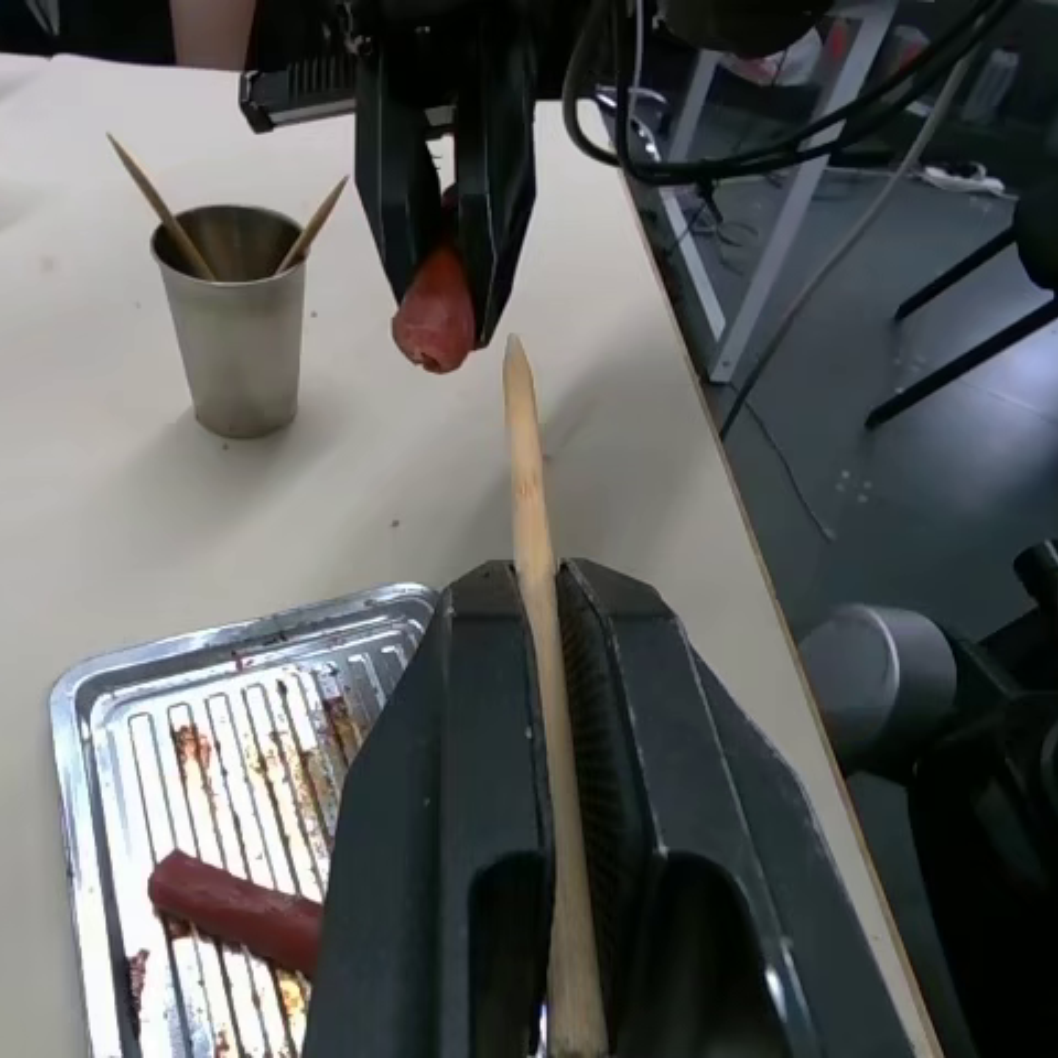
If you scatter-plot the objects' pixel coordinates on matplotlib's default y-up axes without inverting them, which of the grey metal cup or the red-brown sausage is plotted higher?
the red-brown sausage
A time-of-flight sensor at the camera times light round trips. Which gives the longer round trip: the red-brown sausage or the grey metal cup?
the grey metal cup
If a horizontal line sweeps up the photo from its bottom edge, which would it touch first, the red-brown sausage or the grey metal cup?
the red-brown sausage
